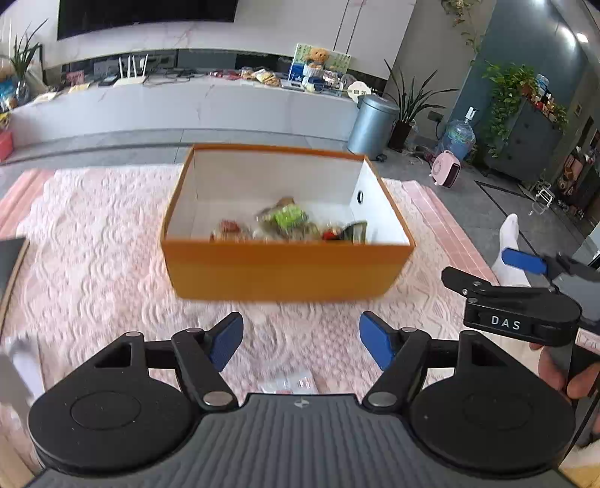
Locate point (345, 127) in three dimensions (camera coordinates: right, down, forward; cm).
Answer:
(28.9, -82.2, 172.0)

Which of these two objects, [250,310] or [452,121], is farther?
[452,121]

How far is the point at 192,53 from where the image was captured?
1.357 m

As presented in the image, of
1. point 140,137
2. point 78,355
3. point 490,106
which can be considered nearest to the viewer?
point 78,355

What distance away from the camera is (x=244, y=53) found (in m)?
1.461

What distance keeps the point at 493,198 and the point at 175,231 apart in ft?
8.071

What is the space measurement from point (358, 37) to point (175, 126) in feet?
4.388

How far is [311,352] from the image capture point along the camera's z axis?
13.13 inches

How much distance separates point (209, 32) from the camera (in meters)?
1.250

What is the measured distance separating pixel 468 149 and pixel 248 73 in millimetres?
1886

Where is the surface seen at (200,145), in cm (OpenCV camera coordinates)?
(-15.9, -16.7, 39.6)

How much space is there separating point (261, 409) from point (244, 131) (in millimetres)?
1762

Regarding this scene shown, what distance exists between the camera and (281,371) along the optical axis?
1.005 feet

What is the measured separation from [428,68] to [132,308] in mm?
2370

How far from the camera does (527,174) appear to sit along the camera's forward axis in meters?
2.367

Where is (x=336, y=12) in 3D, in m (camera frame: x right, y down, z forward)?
(0.217, -1.520, 1.289)

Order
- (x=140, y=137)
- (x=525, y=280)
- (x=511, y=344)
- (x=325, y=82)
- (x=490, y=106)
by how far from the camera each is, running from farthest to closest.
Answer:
(x=490, y=106) > (x=325, y=82) > (x=140, y=137) > (x=525, y=280) > (x=511, y=344)

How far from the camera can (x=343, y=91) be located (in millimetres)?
1619

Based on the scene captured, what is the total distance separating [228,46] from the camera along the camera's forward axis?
1.364m

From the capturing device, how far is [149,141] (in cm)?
133.1

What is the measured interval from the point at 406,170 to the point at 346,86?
70.0 centimetres

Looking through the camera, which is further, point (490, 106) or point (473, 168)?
point (473, 168)

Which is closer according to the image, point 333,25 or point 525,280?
point 525,280
